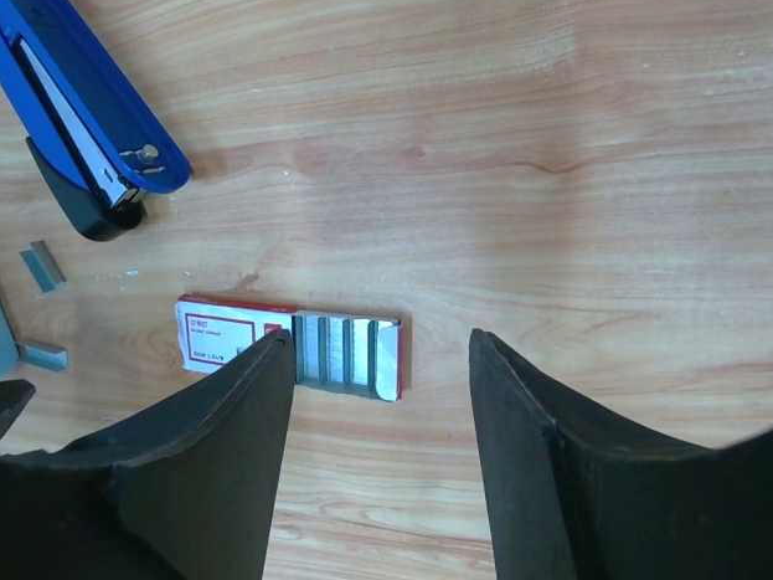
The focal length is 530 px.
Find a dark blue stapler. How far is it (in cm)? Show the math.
Pixel: (106, 152)
Edge pixels: (21, 120), (112, 59)
Span in the image = sqrt((112 - 21)^2 + (120 - 59)^2) = 110 px
Physical span: about 5.6 cm
Distance = focal length * physical span / span in the image = 530 * 5.6 / 110 = 27.0 cm
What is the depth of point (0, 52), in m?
0.261
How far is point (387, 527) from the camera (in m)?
0.283
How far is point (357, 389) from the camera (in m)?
0.262
